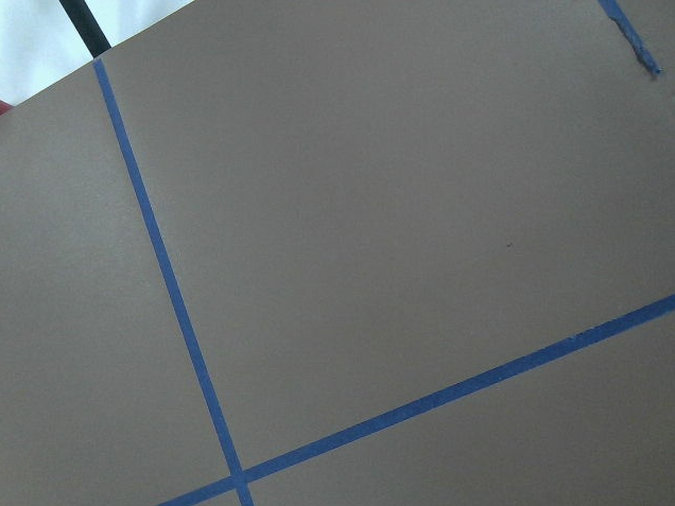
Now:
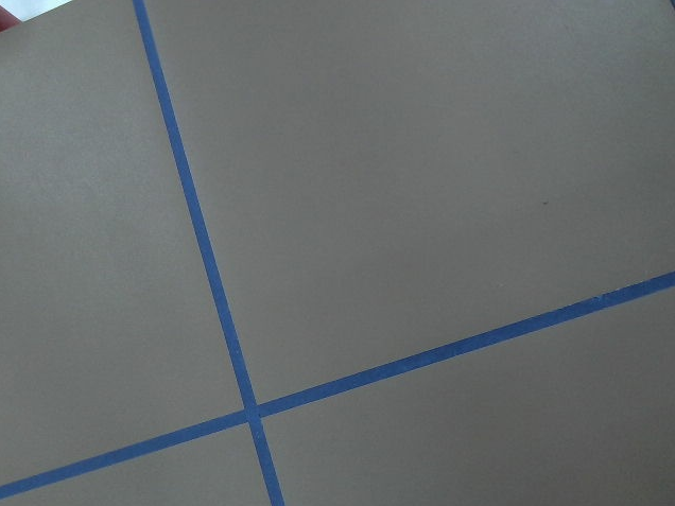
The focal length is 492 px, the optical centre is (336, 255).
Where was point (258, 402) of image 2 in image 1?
[243, 468]
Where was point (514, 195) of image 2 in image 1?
[477, 240]
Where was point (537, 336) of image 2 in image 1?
[513, 383]
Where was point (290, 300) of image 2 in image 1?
[266, 363]
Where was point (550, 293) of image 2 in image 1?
[522, 337]
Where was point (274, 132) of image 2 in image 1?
[239, 197]
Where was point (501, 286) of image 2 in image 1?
[472, 334]
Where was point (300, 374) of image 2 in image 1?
[282, 437]
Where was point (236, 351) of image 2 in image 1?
[218, 417]
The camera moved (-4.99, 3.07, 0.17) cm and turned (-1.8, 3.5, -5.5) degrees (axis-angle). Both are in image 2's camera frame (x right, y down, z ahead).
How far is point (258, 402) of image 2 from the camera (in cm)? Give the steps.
Same point in image 1: (243, 468)
Lens distortion: small
Corrected for the turn = (243, 468) rotated by (1.8, -3.5, 5.5) degrees = (193, 442)
Parallax in x = 193 - 258 = -65 px
Pixels from centre = 193 - 336 = -143 px
Depth = (focal length * move right - pixels from centre * move ahead) / parallax = (492 * (-4.99) - (-143) * 0.17) / (-65) = (-2455.08 - (-24.31)) / (-65) = -2430.77 / (-65) = 37.4 cm
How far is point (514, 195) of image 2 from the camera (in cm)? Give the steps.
Same point in image 1: (477, 240)
Lens distortion: small
Corrected for the turn = (477, 240) rotated by (1.8, -3.5, 5.5) degrees = (447, 237)
Parallax in x = 447 - 514 = -67 px
Pixels from centre = 447 - 336 = 111 px
Depth = (focal length * move right - pixels from centre * move ahead) / parallax = (492 * (-4.99) - 111 * 0.17) / (-67) = (-2455.08 - 18.87) / (-67) = -2473.95 / (-67) = 36.9 cm
